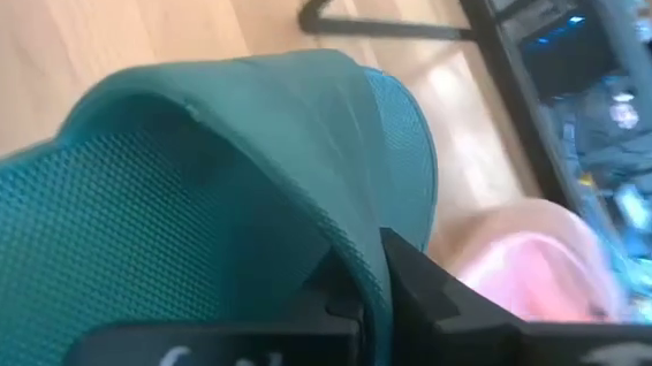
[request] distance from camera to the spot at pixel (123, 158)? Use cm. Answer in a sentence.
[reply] From where the picture was taken, the spot at pixel (123, 158) is about 9.0 cm away.
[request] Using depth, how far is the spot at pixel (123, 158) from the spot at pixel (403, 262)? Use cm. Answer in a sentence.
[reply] The estimated distance from the spot at pixel (403, 262) to the spot at pixel (123, 158) is 7.1 cm.
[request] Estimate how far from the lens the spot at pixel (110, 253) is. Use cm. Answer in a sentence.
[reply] The spot at pixel (110, 253) has a depth from the camera of 9.0 cm.
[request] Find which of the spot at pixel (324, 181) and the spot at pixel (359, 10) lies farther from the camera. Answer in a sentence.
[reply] From the camera's viewpoint, the farther of the spot at pixel (324, 181) and the spot at pixel (359, 10) is the spot at pixel (359, 10).
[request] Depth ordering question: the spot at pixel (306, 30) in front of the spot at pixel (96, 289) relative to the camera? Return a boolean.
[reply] false
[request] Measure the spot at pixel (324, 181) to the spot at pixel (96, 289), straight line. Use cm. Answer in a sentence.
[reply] A straight line from the spot at pixel (324, 181) to the spot at pixel (96, 289) would be 6.1 cm long.
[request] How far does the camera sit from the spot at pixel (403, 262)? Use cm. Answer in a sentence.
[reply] Looking through the camera, the spot at pixel (403, 262) is about 8.1 cm away.
